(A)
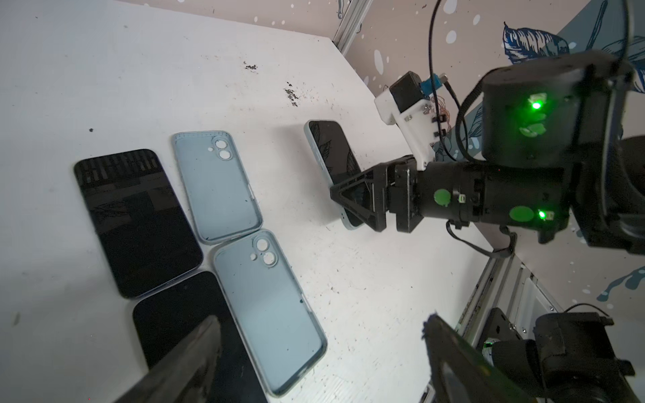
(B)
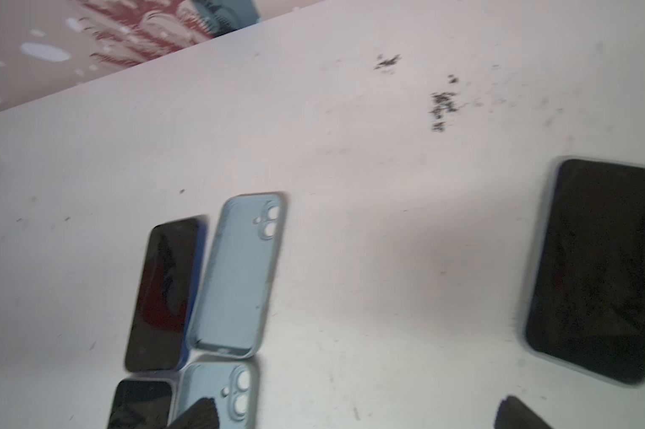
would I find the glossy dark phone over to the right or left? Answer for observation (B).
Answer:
Right.
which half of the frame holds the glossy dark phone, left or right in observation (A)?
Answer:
Left.
